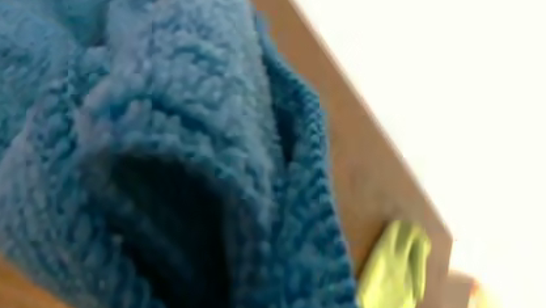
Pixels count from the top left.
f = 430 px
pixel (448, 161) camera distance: 67.3 cm
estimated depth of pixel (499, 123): 56.0 cm
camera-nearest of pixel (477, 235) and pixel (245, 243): pixel (245, 243)
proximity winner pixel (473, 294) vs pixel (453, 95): pixel (453, 95)
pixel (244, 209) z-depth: 7.0 cm
